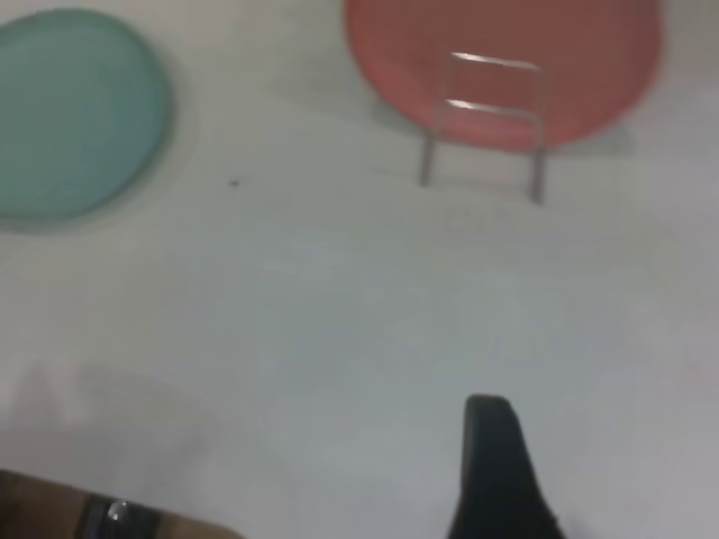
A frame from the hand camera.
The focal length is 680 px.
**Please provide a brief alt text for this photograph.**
Two coloured plates and a wire rack on a pale surface

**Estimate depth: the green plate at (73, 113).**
Around 57 cm

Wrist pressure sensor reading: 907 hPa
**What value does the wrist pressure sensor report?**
The wrist pressure sensor reports 907 hPa.

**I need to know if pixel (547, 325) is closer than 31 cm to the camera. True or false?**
False

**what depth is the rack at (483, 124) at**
Around 52 cm

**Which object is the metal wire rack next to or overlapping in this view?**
The red plate

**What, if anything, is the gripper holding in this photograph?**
Nothing visible

